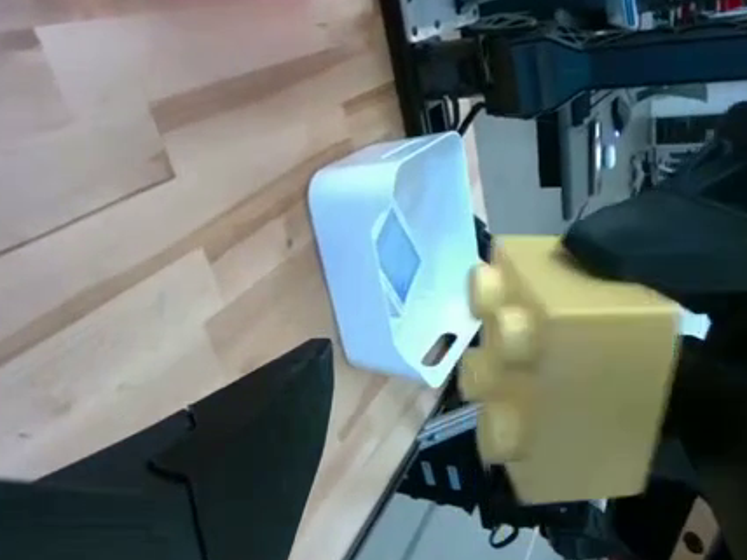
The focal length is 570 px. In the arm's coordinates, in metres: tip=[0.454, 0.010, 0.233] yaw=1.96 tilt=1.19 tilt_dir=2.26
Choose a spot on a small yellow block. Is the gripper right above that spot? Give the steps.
Small yellow block: pixel (569, 368)
Going straight down, the gripper lands: left of the picture
Gap right in the picture ≈ -0.029 m (as if seen from straight overhead; perspective puts the point's pixel right of the landing spot)
Gap up in the picture ≈ 0.006 m
Picture right, in the arm's axes = (cos(yaw), sin(yaw)) = (cos(1.96), sin(1.96)) = (-0.379, 0.925)
Picture up, in the arm's axes = (-sin(yaw), cos(yaw)) = (-0.925, -0.379)
Move = gap right × picture right + gap up × picture up = -0.029 × (-0.379, 0.925) + 0.006 × (-0.925, -0.379) = (0.005, -0.029) m
Target = tip + move = (0.454, 0.010) + (0.005, -0.029) = (0.459, -0.019) m
Length of the move = √(0.005² + (-0.029)²) = 0.029 m
Lined up (within 0.02 m)? 0.029 ≥ 0.02, so no
